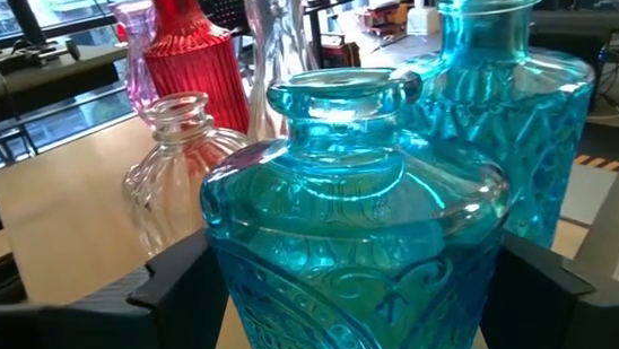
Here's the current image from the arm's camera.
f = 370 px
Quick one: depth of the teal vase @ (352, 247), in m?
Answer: 0.058 meters from the camera.
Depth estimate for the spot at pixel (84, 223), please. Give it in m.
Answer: About 0.229 meters.
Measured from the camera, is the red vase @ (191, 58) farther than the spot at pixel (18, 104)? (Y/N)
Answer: N
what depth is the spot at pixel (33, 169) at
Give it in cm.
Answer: Looks like 30.8 centimeters.
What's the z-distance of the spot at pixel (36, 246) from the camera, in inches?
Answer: 8.5 inches from the camera.
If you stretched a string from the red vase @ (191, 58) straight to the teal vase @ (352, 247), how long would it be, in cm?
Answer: My estimate is 20.3 centimeters.
